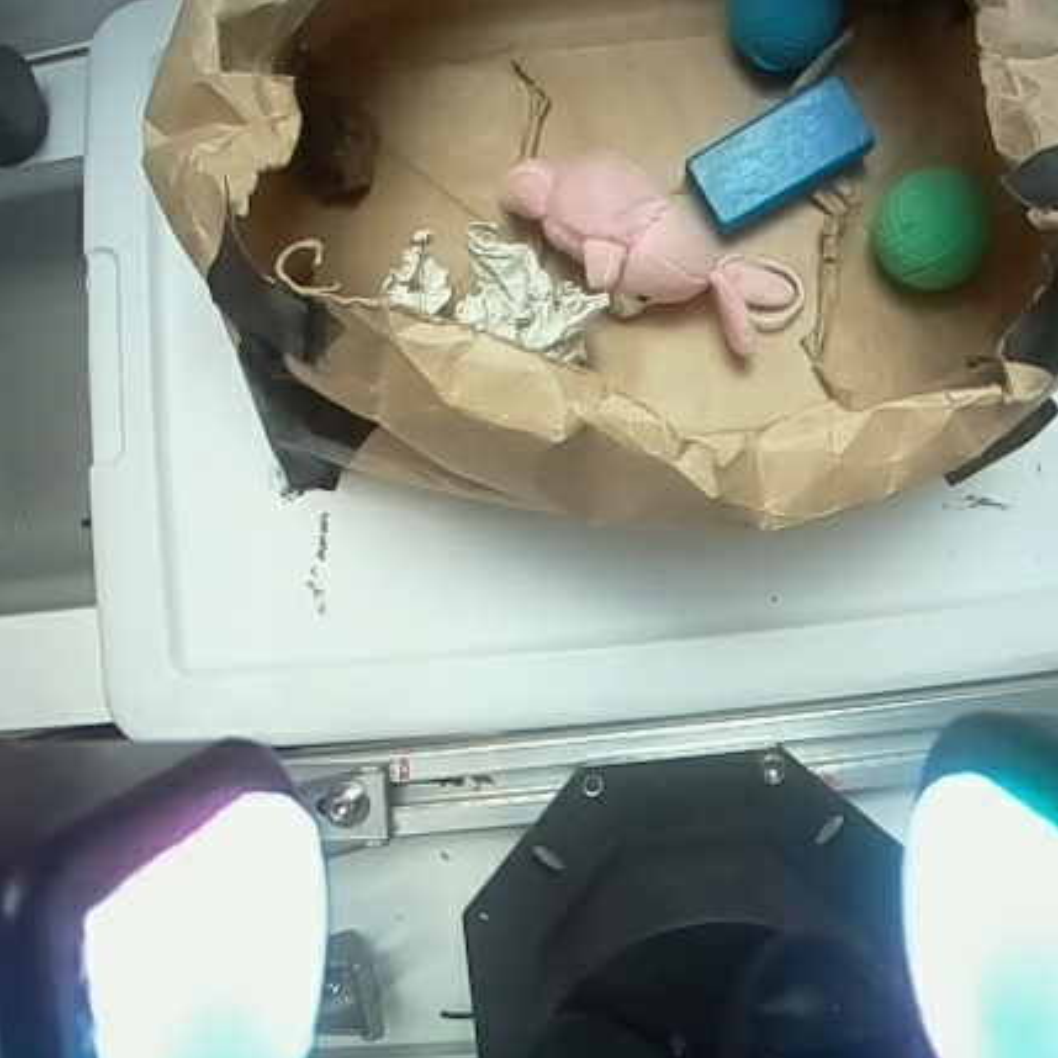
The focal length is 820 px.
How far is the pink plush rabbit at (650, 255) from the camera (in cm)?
30.6
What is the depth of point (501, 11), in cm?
31.0
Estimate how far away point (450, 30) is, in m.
0.31
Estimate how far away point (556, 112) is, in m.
0.31
